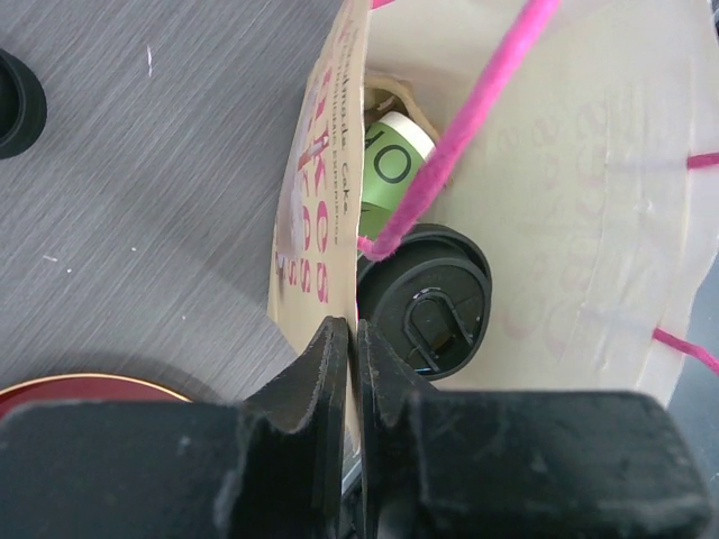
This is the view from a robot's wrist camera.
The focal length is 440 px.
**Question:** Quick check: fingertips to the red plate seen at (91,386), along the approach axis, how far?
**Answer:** Around 8.2 cm to go.

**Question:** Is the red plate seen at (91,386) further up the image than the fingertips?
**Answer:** No.

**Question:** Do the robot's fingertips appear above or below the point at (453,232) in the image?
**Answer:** In the image, the robot's fingertips are below the point at (453,232).

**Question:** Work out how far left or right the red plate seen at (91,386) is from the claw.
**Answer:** 22.3 cm to the left or so.

